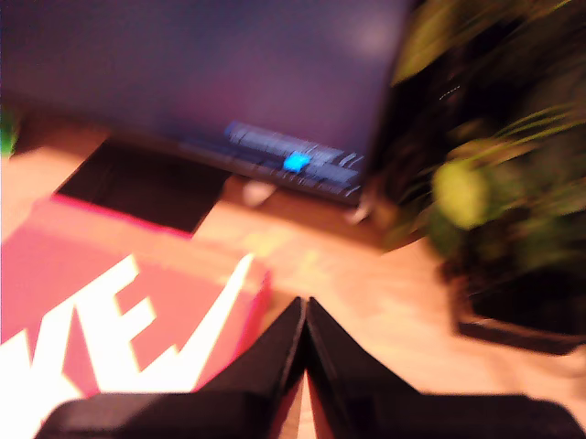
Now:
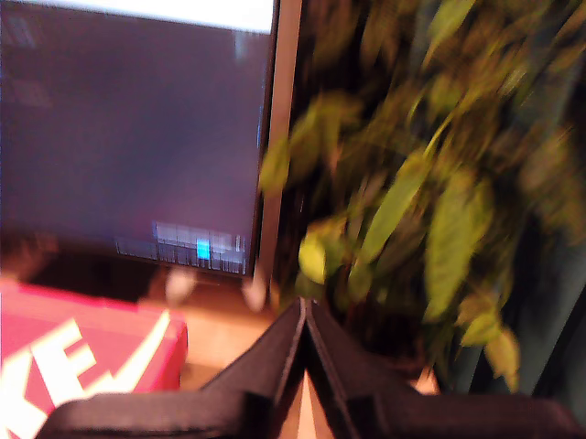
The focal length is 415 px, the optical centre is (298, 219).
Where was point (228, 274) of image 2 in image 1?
[325, 195]
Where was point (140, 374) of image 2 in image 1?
[212, 348]
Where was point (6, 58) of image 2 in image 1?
out of view
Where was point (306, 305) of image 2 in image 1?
on the gripper
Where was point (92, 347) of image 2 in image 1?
[151, 298]
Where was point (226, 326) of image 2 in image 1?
[318, 245]
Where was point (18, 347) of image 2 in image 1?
[61, 291]
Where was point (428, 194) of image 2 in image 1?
out of view
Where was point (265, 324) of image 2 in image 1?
[367, 246]
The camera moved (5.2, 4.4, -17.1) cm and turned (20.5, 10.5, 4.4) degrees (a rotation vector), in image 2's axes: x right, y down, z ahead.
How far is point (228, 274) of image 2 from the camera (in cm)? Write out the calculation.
In image 1: (325, 195)
Lens distortion: small
Without the rotation = (325, 195) rotated by (-20.5, -10.5, -4.4) degrees = (251, 349)
Shift in y = 349 - 274 = 75 px
Pixels from centre = 349 - 219 = 130 px
Depth = (focal length * move down - pixels from centre * move ahead) / shift = (415 * 4.4 - 130 * (-17.1)) / 75 = (1826 - (-2223)) / 75 = 4049 / 75 = 54.0 cm
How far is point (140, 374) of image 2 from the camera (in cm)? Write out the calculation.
In image 1: (212, 348)
Lens distortion: small
Without the rotation = (212, 348) rotated by (-20.5, -10.5, -4.4) degrees = (119, 569)
Shift in y = 569 - 374 = 195 px
Pixels from centre = 569 - 219 = 350 px
Depth = (focal length * move down - pixels from centre * move ahead) / shift = (415 * 4.4 - 350 * (-17.1)) / 195 = (1826 - (-5985)) / 195 = 7811 / 195 = 40.1 cm
